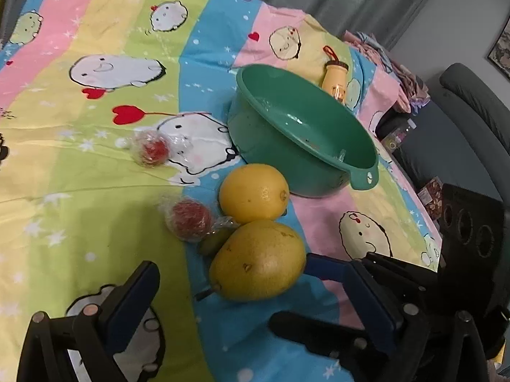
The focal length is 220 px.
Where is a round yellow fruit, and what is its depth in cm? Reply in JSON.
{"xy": [260, 262], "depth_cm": 12.5}
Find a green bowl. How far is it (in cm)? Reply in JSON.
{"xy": [332, 142], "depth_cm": 34.0}
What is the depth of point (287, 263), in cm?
13.0
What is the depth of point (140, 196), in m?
0.16
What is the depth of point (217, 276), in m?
0.13
